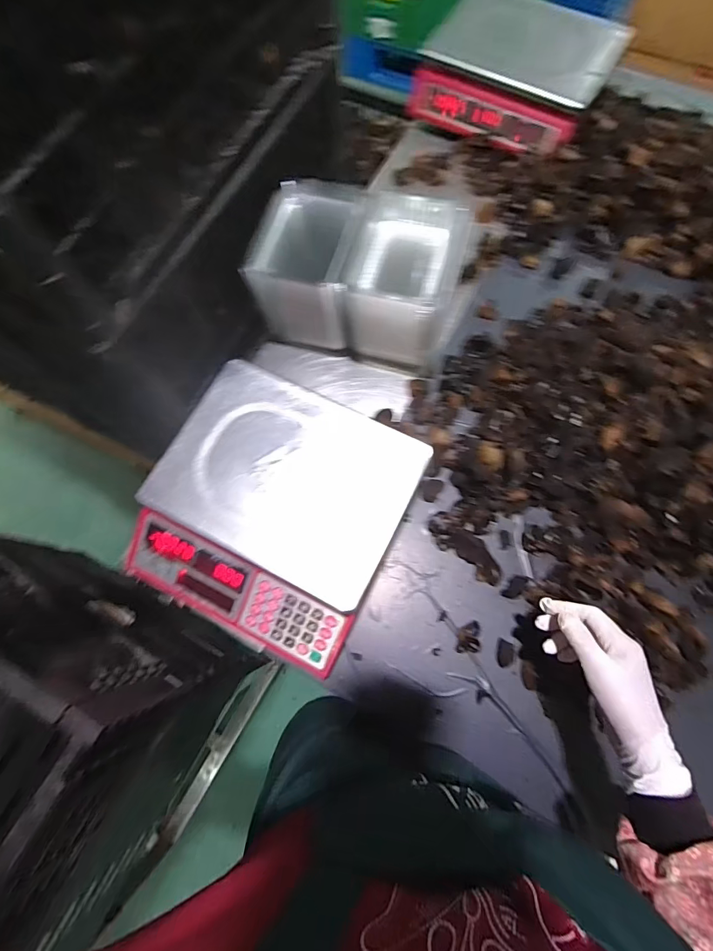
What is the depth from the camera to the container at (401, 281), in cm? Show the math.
Edges: (426, 197), (376, 361)
Real span across the view ≈ 24.9 cm
Span in the image = √((426 − 376)² + (361 − 197)²) = 171 px
Focal length ≈ 420 px
Depth = focal length × real span ÷ span in the image = 420 × 24.9 ÷ 171 = 61.2 cm
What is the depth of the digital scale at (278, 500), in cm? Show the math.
Edges: (322, 395), (216, 625)
Real span across the view ≈ 32.3 cm
Span in the image = √((322 − 216)² + (625 − 395)²) = 253 px
Depth = focal length × real span ÷ span in the image = 420 × 32.3 ÷ 253 = 53.6 cm
